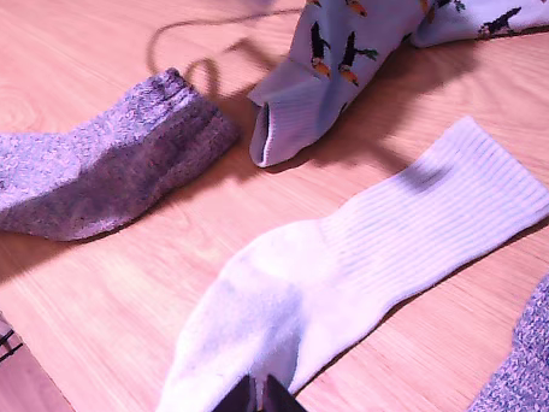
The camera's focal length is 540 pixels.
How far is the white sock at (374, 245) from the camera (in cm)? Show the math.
True size: about 20.4 cm
Edge pixels: (163, 394), (507, 152)
Size in the image = sqrt((507 - 163)^2 + (394 - 152)^2) = 421 px
Distance from the camera = focal length * true size / size in the image = 540 * 20.4 / 421 = 26.2 cm
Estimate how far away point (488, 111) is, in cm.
30.2
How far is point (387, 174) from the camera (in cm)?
30.1
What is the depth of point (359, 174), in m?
0.31
